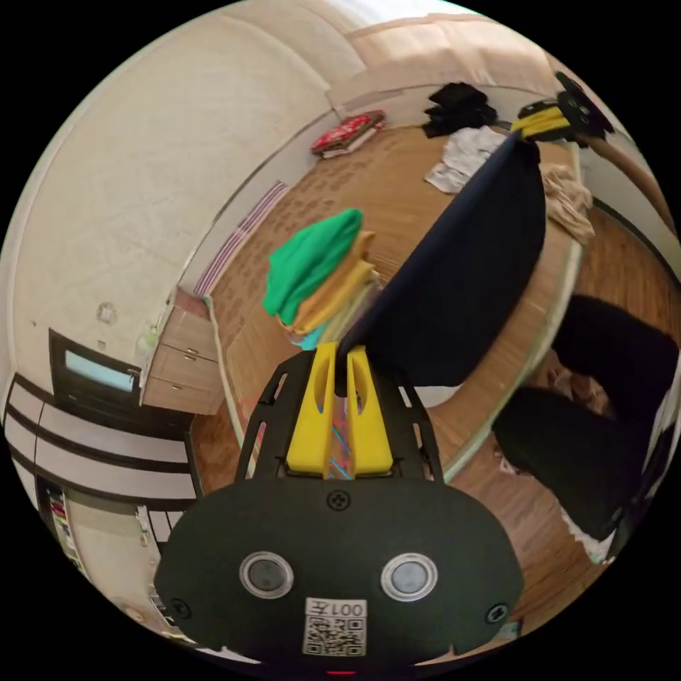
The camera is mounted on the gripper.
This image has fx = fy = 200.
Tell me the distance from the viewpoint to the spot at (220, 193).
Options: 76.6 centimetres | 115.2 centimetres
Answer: 115.2 centimetres
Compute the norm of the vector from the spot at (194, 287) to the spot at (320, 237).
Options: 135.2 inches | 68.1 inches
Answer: 68.1 inches
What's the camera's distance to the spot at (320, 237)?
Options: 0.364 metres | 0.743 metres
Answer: 0.364 metres
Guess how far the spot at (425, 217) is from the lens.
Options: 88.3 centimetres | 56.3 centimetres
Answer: 56.3 centimetres
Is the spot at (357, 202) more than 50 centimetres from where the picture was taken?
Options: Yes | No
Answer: Yes
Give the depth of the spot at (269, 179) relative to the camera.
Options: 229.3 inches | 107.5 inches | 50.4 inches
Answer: 50.4 inches
